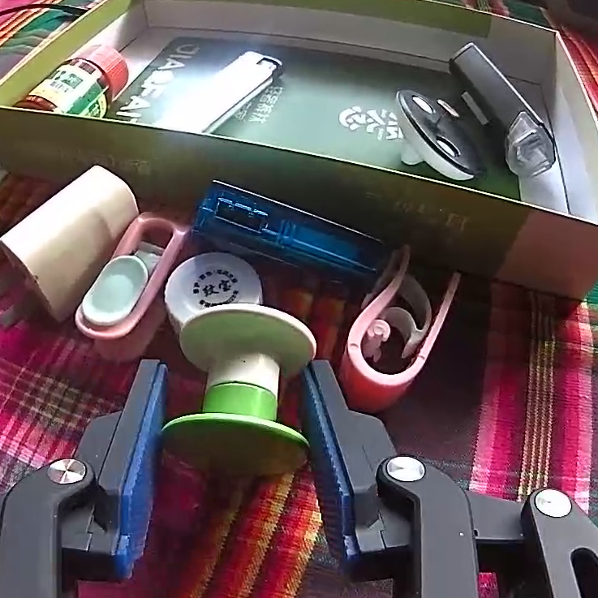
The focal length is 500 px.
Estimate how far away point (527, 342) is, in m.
0.134
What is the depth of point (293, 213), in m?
0.137
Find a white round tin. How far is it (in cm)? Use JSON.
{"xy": [214, 286], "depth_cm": 13.5}
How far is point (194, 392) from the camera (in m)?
0.135
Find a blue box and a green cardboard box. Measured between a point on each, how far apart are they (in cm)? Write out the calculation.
Blue box: at (284, 234), depth ≈ 13.5 cm
Green cardboard box: at (394, 200), depth ≈ 14.1 cm
Offset across the image ≈ 3.5 cm
Depth offset = 14.1 − 13.5 = 0.6 cm
Total distance = √(offset across the image² + depth offset²) = √(3.5² + 0.6²) = 3.6 cm
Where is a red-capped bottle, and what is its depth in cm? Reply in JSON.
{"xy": [69, 82], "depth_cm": 18.8}
